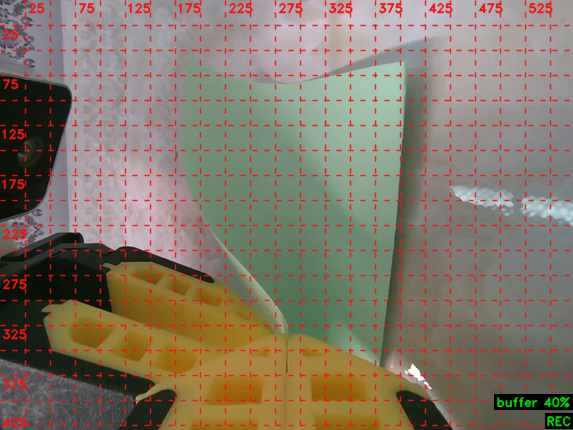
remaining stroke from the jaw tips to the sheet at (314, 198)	3 cm
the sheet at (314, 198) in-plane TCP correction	right by 1 cm, up by 3 cm
